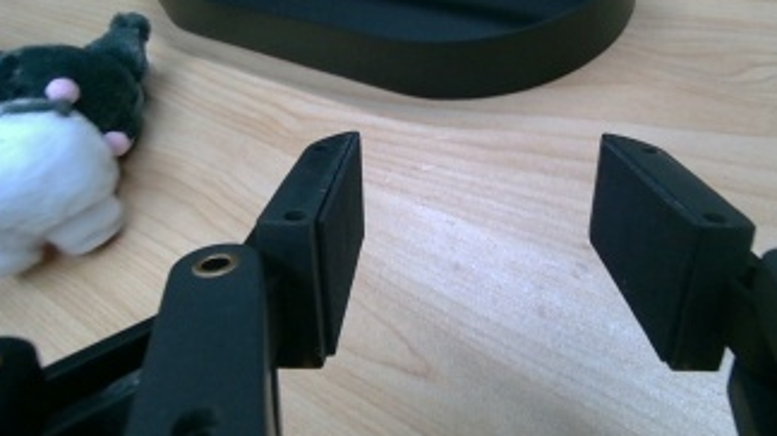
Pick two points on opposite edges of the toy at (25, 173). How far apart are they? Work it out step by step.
Real size ≈ 6.1 cm
Endpoints: (25, 101), (25, 269)
Size in pixels = 269 - 101 = 168 px
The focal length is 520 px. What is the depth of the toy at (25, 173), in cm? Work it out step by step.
Depth = focal length * real size / size in pixels = 520 * 6.1 / 168 = 18.9 cm
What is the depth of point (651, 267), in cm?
8.2
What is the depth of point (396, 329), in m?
0.153
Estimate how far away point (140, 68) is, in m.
0.243
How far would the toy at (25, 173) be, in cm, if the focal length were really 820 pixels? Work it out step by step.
Depth = focal length * real size / size in pixels = 820 * 6.1 / 168 = 29.8 cm
